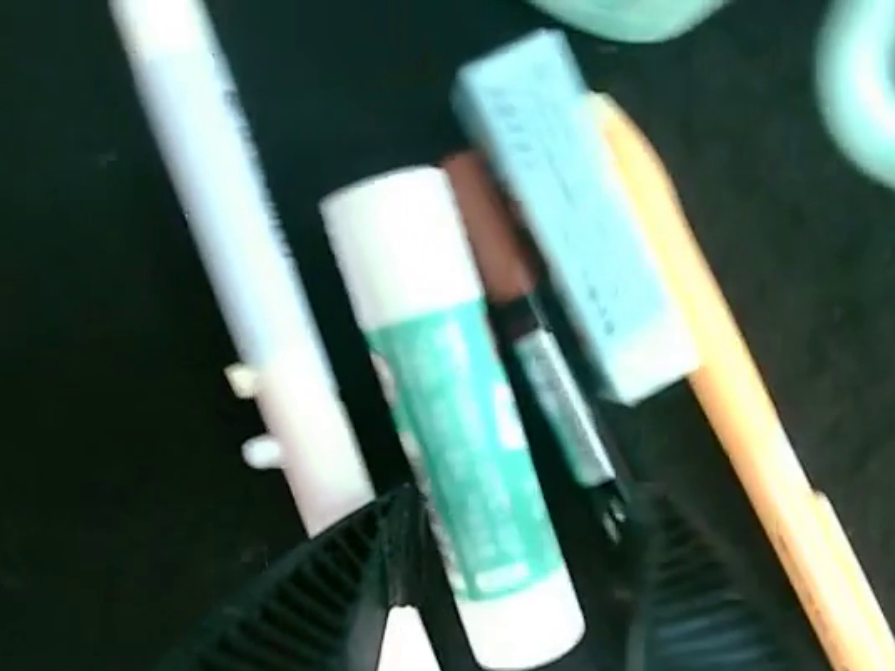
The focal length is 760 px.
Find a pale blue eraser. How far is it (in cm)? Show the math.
Position in the image: (581, 216)
Edge pixels: (497, 50), (665, 385)
Apparent size = √((665 - 497)² + (385 - 50)²) = 375 px
Physical size ≈ 6.8 cm
Depth = focal length × physical size / apparent size = 760 × 6.8 / 375 = 13.8 cm
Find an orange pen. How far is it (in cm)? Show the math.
Position in the image: (755, 484)
Edge pixels: (726, 449), (780, 422)
Apparent size = √((780 - 726)² + (449 - 422)²) = 60 px
Physical size ≈ 1.2 cm
Depth = focal length × physical size / apparent size = 760 × 1.2 / 60 = 15.2 cm
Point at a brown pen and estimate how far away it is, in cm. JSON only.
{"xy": [497, 251], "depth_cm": 14.4}
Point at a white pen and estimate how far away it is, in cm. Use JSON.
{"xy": [238, 251], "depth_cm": 13.6}
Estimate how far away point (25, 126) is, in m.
0.137
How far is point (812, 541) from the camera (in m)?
0.154
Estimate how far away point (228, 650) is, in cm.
9.5
